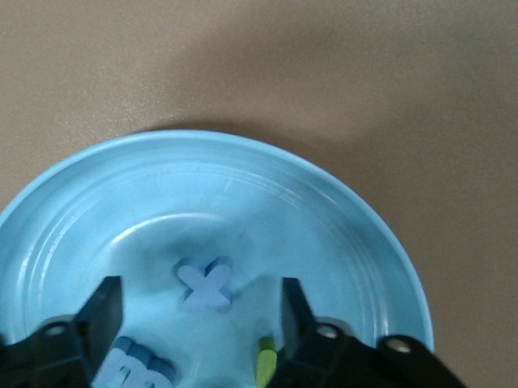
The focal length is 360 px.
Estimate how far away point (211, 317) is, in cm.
17.2
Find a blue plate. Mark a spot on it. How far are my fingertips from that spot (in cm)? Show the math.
Where the fingertips would meet: at (200, 305), depth ~ 16.4 cm
Blue plate: at (137, 204), depth ~ 16.1 cm
Ahead = object depth - fingertip depth = 16.1 - 16.4 = -0.3 cm
Right of the fingertips ~ -2.8 cm
Down from the fingertips ~ -4.6 cm
Total distance = sqrt(ahead**2 + right**2 + down**2) = sqrt((-0.3)**2 + (-2.8)**2 + (-4.6)**2) = 5.4 cm
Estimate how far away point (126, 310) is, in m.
0.174
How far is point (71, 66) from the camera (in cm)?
15.8
